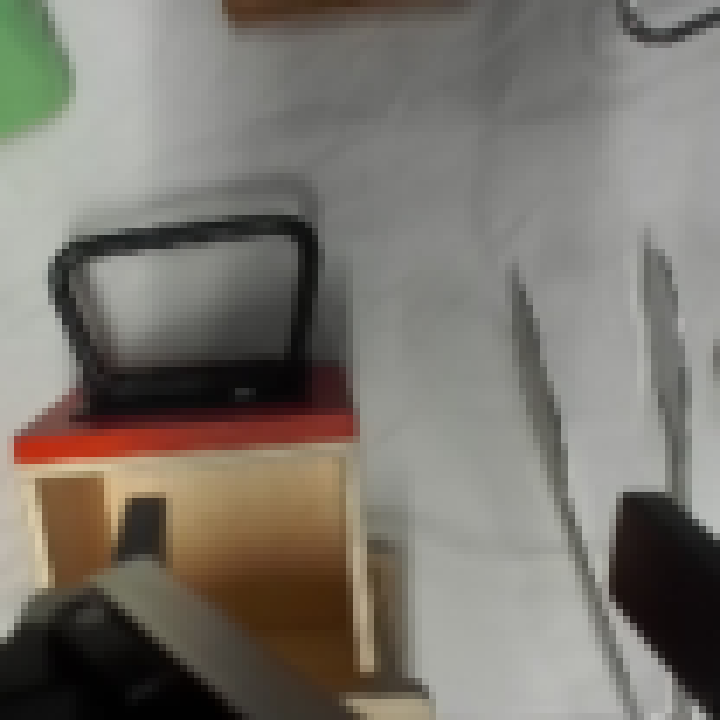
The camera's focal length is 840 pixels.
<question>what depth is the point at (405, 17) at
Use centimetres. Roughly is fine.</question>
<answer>33 centimetres</answer>
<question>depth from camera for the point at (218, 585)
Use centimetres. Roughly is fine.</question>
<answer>39 centimetres</answer>
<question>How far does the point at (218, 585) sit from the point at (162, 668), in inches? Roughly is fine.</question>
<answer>12 inches</answer>
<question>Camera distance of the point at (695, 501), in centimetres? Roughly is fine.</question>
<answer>40 centimetres</answer>
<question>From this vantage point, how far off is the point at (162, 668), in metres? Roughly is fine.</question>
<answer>0.09 metres</answer>
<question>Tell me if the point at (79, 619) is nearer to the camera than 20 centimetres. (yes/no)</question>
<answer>yes</answer>
